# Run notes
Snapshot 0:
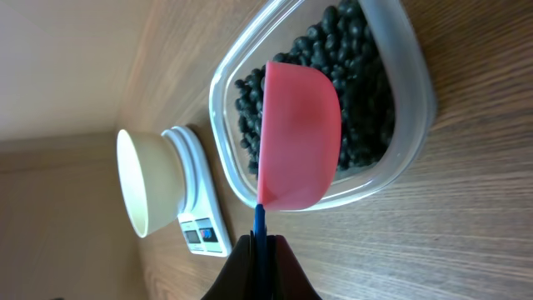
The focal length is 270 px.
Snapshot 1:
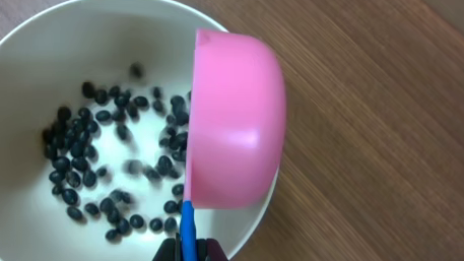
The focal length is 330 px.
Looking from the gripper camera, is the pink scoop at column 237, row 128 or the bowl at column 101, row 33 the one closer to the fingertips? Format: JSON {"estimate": "pink scoop"}
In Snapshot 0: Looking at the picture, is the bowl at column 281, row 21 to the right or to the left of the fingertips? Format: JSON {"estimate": "right"}
